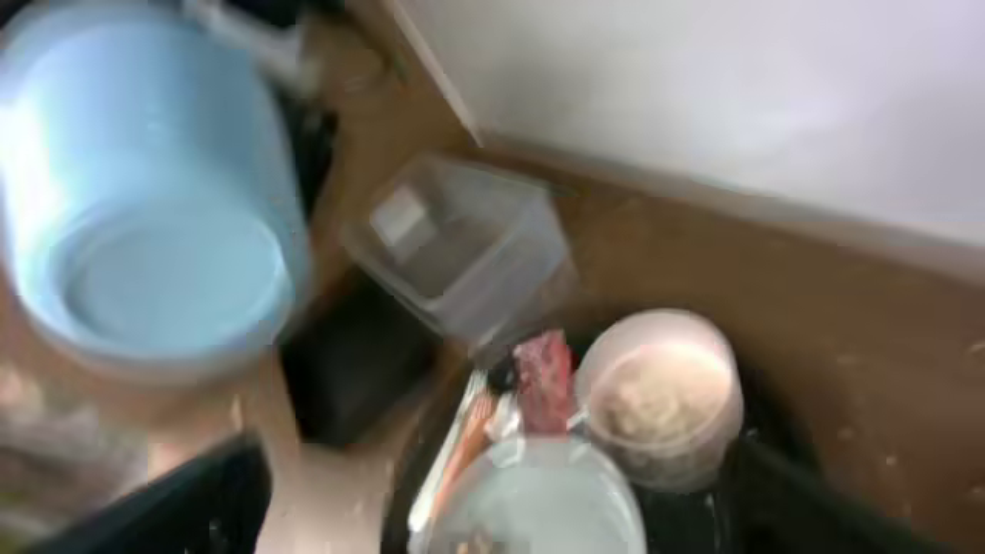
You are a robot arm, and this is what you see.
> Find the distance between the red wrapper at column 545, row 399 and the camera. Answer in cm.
48.2
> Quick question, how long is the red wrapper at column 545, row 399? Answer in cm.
9.9
